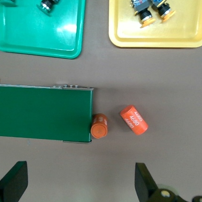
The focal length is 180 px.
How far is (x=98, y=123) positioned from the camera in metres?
0.496

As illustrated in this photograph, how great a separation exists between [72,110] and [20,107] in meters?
0.148

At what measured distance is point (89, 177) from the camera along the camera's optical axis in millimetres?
630

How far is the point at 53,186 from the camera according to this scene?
2.117 feet

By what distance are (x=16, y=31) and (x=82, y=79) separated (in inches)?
9.19

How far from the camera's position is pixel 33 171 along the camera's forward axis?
0.633 meters

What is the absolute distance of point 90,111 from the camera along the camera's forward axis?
1.656 feet

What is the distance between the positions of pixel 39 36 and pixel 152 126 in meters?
0.435

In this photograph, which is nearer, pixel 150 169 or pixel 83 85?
pixel 83 85

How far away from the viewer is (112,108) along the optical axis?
1.860 feet

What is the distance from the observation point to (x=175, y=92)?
0.547 metres

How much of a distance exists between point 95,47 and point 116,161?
37.1 centimetres

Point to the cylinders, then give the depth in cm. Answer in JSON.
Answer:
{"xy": [133, 119], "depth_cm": 52.6}

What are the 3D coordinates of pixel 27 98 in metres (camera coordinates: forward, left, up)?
(0.494, 0.200, 0.008)

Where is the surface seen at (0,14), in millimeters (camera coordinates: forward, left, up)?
(501, 282, 243)

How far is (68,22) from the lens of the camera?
0.509 metres

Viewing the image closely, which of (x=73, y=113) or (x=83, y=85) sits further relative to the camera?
(x=83, y=85)

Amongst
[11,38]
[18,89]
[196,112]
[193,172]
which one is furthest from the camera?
[193,172]
